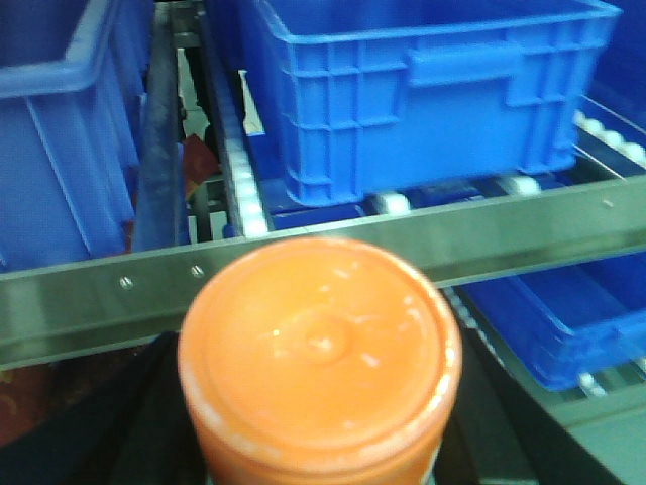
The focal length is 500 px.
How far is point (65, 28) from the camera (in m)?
0.762
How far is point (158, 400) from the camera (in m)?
0.089
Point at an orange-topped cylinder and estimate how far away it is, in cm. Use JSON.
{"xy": [318, 337], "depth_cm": 8.6}
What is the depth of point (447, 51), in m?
0.408
